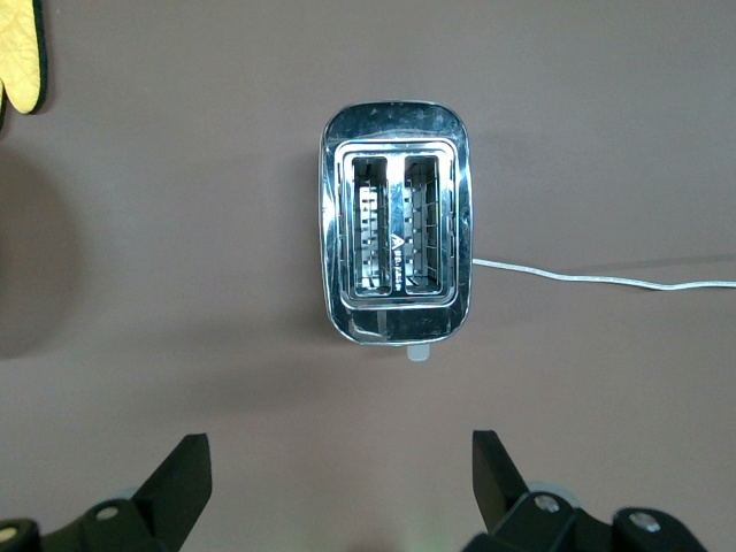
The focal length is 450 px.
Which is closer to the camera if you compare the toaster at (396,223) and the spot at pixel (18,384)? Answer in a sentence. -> When the toaster at (396,223) and the spot at pixel (18,384) are compared by distance to the camera, the closer is the toaster at (396,223).
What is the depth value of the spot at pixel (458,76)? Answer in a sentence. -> The distance between the lens and the spot at pixel (458,76) is 0.611 m.
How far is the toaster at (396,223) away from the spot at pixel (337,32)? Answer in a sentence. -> As the crow flies, the toaster at (396,223) to the spot at pixel (337,32) is 0.322 m.
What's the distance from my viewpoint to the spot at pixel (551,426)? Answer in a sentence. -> The spot at pixel (551,426) sits 0.671 m from the camera.
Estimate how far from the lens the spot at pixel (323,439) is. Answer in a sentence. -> The distance from the camera to the spot at pixel (323,439) is 0.664 m.
